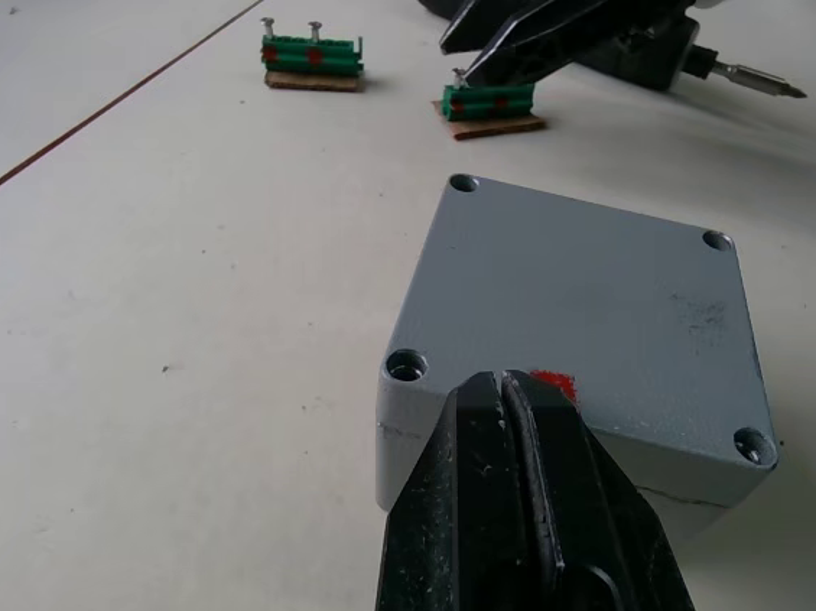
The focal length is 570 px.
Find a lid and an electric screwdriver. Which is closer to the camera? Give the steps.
Lid: pixel (591, 296), depth: about 12.4 cm
Electric screwdriver: pixel (662, 61), depth: about 30.6 cm
Depths: 12.4 < 30.6
Closer: lid
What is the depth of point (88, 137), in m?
0.230
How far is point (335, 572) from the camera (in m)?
0.134
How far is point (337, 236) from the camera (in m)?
0.210
